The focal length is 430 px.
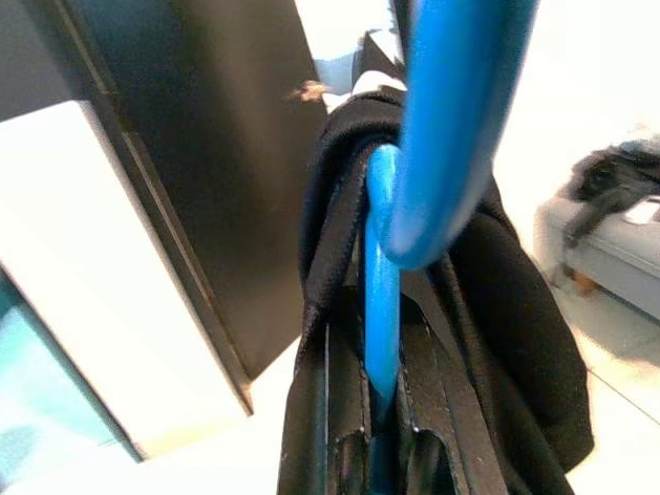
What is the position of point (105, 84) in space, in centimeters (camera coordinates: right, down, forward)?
(-49.5, -36.0, 92.9)

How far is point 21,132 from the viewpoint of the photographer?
875mm

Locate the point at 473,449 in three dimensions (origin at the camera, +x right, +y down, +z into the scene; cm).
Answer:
(2.1, 3.0, 6.3)

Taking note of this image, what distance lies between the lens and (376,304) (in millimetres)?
70

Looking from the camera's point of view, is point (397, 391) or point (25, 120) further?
point (25, 120)

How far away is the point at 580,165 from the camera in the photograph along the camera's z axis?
1.107m

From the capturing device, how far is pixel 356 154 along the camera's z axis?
88 mm

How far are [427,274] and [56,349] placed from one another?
119.7 centimetres

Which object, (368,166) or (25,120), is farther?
(25,120)

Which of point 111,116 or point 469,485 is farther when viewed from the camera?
point 111,116

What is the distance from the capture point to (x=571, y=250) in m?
1.137

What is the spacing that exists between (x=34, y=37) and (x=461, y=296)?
103.9 cm

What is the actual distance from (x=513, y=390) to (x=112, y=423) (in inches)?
50.81

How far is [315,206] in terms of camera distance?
10.1 centimetres

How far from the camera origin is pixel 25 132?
34.53 inches

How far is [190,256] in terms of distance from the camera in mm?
1118
